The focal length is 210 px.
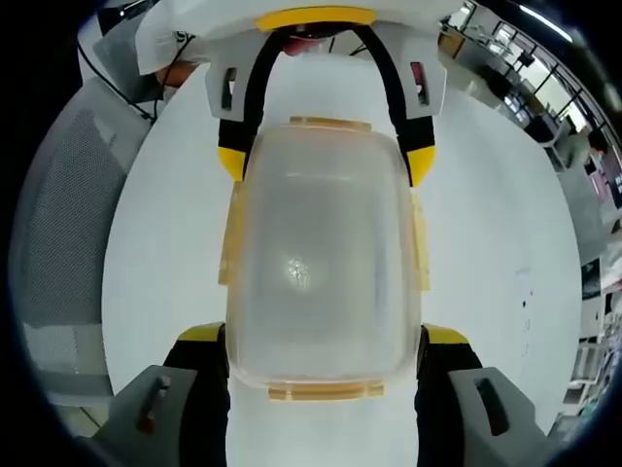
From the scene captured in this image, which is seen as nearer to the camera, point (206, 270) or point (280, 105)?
point (206, 270)

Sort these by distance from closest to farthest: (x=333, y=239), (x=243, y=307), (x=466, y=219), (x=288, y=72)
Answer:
(x=243, y=307) → (x=333, y=239) → (x=466, y=219) → (x=288, y=72)

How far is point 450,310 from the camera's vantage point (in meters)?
0.18

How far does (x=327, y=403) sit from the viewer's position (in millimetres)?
141

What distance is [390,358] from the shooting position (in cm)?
14.3

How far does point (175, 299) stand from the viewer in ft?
0.51

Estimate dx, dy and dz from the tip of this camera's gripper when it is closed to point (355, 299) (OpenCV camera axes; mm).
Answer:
(19, -4, 37)

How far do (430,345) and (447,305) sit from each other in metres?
0.11

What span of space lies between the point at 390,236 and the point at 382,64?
14.4cm

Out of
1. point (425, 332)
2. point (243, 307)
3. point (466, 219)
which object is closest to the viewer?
point (425, 332)

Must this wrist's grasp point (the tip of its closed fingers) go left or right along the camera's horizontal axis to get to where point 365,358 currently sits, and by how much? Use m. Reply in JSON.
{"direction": "right", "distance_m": 0.027}

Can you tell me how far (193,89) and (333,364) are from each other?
1.464 feet

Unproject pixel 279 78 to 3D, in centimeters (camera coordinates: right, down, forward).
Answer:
(-6.5, -26.0, 26.1)

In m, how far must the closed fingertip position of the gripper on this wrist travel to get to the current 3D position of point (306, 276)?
0.05

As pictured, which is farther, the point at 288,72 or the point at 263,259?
the point at 288,72

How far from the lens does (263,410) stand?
13.4 cm

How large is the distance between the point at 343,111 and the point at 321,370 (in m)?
0.30

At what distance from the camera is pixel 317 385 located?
132 millimetres

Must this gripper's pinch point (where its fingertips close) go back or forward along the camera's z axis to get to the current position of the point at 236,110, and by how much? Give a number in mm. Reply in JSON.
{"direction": "back", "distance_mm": 35}

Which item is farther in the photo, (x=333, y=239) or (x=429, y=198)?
(x=429, y=198)

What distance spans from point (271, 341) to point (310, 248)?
0.280ft

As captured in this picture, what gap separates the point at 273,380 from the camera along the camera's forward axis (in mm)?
133

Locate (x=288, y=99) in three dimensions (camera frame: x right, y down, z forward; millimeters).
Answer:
(-43, -193, 242)

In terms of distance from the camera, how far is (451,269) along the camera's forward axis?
189mm

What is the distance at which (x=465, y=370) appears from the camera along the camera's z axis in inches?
2.56

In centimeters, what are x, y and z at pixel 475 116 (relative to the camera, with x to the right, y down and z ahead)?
(35.5, -27.4, 30.5)

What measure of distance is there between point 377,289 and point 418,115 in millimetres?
136
